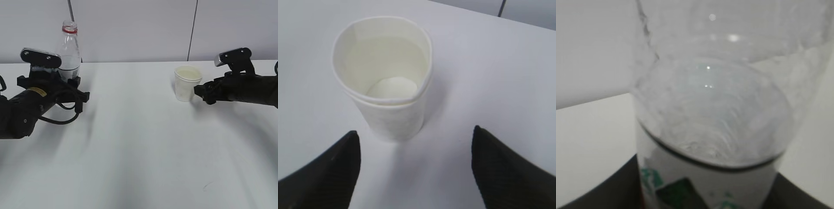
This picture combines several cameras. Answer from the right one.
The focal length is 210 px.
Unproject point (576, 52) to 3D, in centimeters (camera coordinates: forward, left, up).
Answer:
(31.6, 17.4, 6.5)

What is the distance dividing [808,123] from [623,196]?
239mm

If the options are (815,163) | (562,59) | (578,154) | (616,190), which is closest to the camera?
(616,190)

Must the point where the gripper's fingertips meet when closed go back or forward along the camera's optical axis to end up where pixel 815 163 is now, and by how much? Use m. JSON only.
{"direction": "forward", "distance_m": 0.091}

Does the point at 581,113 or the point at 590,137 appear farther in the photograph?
the point at 581,113

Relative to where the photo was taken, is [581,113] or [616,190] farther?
[581,113]

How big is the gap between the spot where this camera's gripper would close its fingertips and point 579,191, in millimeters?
173

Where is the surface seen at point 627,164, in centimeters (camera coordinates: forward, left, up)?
(9.2, 2.9, -2.9)

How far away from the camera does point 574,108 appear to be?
0.34m

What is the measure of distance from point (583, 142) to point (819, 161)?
276mm

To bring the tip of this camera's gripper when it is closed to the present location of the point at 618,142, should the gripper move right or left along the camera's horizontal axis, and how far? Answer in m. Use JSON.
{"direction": "left", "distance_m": 0.099}

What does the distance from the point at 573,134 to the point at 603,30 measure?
150 millimetres

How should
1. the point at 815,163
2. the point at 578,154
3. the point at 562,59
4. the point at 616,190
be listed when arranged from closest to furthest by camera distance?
the point at 616,190 → the point at 815,163 → the point at 578,154 → the point at 562,59

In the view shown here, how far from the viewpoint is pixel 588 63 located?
1.083ft

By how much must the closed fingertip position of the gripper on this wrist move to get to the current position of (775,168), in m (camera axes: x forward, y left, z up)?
(0.093, -0.077, -0.039)

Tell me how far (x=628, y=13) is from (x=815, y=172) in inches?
11.52

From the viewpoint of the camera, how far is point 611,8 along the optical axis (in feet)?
0.95

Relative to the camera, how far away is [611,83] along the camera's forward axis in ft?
1.18

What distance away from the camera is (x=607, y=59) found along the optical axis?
332 millimetres

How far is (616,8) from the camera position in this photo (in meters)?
0.29

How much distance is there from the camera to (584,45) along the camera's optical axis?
0.31 metres

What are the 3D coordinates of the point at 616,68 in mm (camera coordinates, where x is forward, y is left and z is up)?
(344, 126, 47)

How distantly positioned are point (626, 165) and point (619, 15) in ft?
0.85

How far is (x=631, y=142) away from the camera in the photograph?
269 mm

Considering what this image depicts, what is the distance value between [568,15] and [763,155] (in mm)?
300

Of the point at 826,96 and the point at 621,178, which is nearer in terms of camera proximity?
the point at 621,178

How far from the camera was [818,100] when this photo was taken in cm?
28.1
